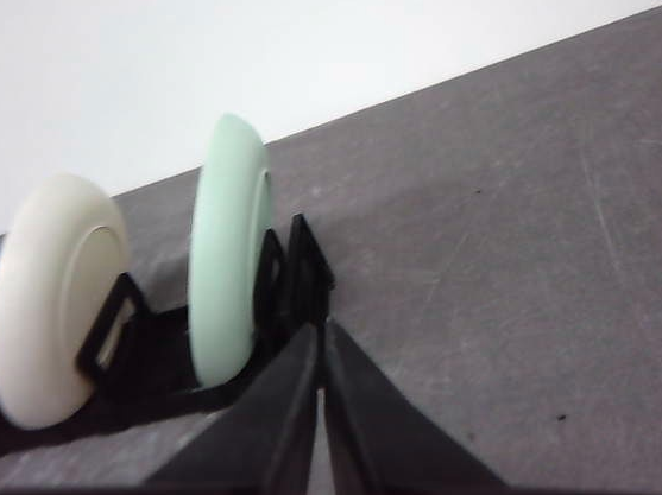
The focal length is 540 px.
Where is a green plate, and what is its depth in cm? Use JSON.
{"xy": [226, 251], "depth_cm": 30.8}
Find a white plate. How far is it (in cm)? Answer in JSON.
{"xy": [55, 298], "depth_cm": 36.5}
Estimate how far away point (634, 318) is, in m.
0.339
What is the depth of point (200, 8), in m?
0.703
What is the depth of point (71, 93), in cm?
77.3
